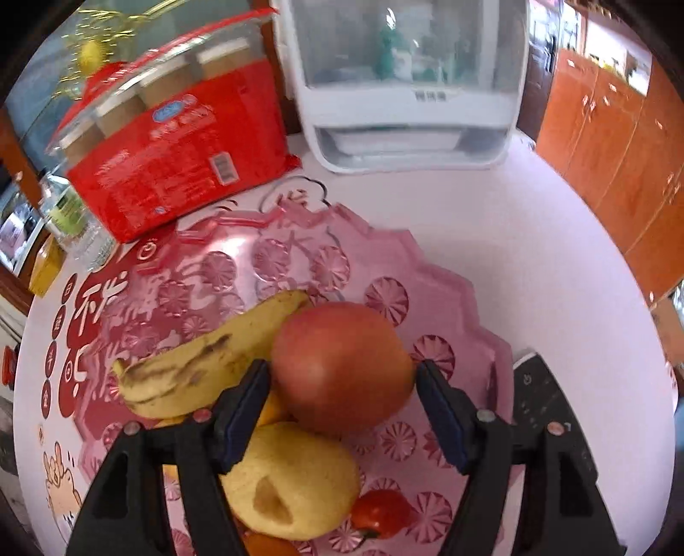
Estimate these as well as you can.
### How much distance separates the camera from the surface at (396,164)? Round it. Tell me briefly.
Around 28 cm.

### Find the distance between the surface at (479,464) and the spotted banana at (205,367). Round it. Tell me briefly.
Estimated: 12 cm.

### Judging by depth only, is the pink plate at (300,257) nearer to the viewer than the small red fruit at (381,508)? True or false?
False

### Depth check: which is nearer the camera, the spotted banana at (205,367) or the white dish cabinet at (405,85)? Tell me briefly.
It's the spotted banana.

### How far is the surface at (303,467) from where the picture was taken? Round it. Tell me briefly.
The depth is 9 cm.

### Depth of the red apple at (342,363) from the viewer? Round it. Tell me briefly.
It's 10 cm away.

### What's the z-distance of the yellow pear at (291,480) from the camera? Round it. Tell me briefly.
Its depth is about 9 cm.

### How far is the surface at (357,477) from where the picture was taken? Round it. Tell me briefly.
Roughly 10 cm from the viewpoint.

